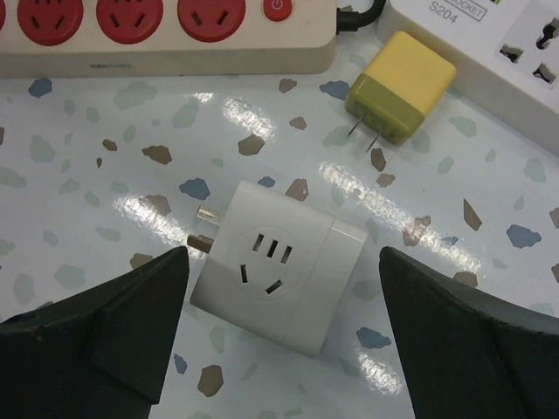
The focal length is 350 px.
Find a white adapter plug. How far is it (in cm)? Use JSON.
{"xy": [275, 266], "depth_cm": 14.2}
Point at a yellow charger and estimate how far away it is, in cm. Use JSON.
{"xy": [400, 87], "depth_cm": 17.5}
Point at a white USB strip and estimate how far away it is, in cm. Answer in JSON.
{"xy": [489, 39], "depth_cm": 16.9}
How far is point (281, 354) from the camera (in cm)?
19.8
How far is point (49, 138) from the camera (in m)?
0.21
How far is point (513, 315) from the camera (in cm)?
7.6
